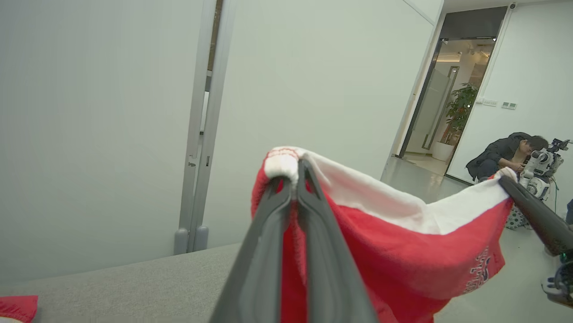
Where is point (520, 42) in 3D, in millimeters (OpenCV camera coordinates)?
(3304, -1568, 2892)

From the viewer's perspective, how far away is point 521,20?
9.400ft

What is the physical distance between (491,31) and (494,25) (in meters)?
0.08

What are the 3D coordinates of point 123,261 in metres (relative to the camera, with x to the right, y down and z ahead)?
(-0.506, 0.335, 0.655)

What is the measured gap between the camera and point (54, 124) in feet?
1.57

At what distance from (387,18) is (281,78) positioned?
0.56 meters

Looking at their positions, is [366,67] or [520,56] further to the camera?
[520,56]

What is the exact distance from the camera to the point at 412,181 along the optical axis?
3.10m

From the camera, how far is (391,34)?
93.3 cm

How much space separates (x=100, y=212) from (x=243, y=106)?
1.662ft

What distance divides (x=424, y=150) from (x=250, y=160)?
4.54 m

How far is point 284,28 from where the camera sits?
68.6 cm

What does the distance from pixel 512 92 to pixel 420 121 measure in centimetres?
133.9

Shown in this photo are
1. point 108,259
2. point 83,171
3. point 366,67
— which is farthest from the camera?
point 366,67

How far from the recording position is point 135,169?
59.9 cm

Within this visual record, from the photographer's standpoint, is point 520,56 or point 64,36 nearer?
point 64,36

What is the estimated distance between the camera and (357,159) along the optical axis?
1091 mm

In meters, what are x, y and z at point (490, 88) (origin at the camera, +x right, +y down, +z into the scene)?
(3.103, -1.000, 3.205)

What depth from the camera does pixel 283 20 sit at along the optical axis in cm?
67.6

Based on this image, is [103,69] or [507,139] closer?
[103,69]

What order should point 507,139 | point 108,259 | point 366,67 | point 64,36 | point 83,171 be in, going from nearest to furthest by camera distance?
point 64,36 → point 83,171 → point 108,259 → point 366,67 → point 507,139

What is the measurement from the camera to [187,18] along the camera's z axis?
21.48 inches

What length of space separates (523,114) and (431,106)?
4.393 feet
